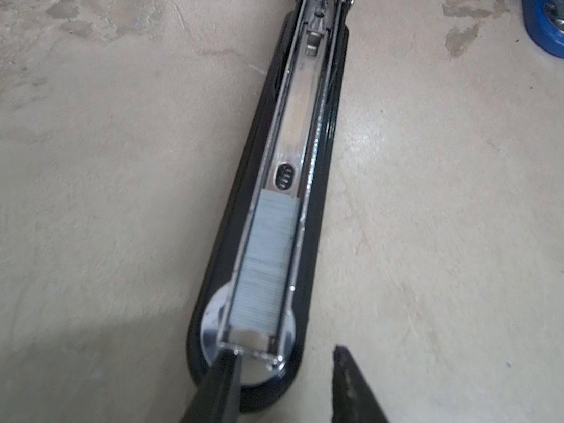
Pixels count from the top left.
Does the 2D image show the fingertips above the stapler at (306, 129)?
No.
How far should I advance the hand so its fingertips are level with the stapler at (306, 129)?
It's 58 millimeters.
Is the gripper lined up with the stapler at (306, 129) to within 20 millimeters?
No.
